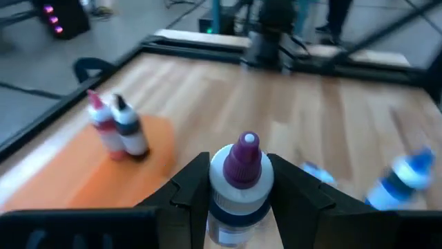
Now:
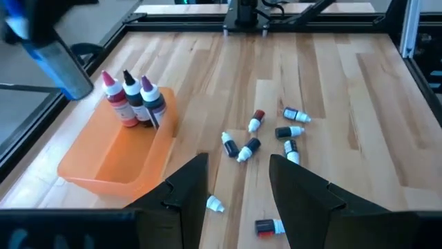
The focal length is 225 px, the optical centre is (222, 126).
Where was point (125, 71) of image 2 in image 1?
[119, 96]
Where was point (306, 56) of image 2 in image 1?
[332, 102]
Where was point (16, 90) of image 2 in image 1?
[32, 95]
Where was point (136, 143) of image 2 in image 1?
[120, 178]
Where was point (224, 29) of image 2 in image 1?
[244, 62]
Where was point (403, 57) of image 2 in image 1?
out of view
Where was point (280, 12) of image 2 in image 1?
[305, 52]
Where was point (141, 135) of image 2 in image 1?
[128, 171]
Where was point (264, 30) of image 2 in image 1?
[286, 68]
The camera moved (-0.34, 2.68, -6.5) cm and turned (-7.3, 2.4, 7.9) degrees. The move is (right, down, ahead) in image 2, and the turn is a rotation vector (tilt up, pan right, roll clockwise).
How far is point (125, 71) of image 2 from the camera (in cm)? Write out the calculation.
Match in image 1: (119, 96)
Lens distortion: small
Without the rotation = (119, 96) rotated by (7.3, -2.4, -7.9) degrees = (100, 81)
Shift in x = 100 - 125 = -25 px
Pixels from centre = 100 - 222 = -122 px
Depth = (focal length · move right - pixels from centre · move ahead) / shift = (225 · (-0.34) - (-122) · (-6.5)) / (-25) = (-76.5 - 793) / (-25) = -869.5 / (-25) = 34.8 cm
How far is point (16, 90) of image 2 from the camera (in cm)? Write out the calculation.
Match in image 1: (32, 95)
Lens distortion: small
Without the rotation = (32, 95) rotated by (7.3, -2.4, -7.9) degrees = (7, 92)
Shift in x = 7 - 16 = -9 px, too small to triangulate
Estimated depth ≈ 193.5 cm
